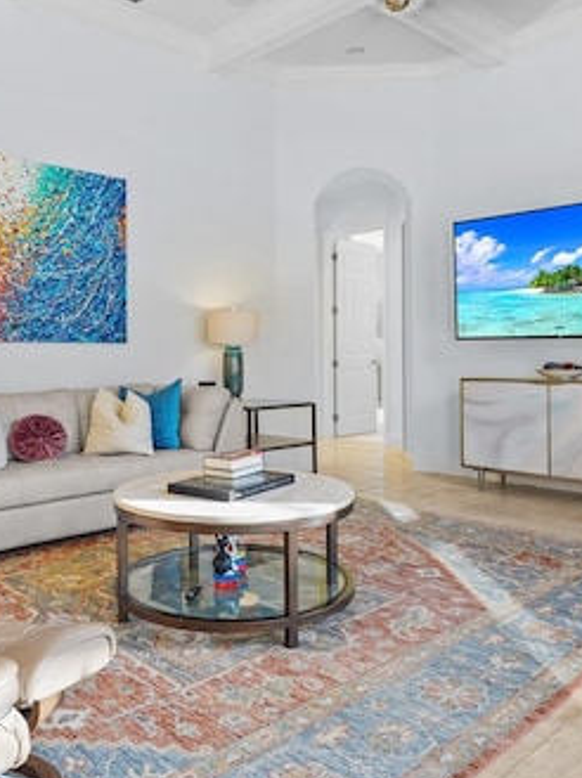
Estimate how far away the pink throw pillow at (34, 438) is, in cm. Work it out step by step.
Edge pixels: (7, 438), (68, 438)
Actual size ≈ 32.2 cm
Apparent size = 68 − 7 = 61 px
Focal length ≈ 750 px
Depth = focal length × actual size ÷ apparent size = 750 × 32.2 ÷ 61 = 395.9 cm
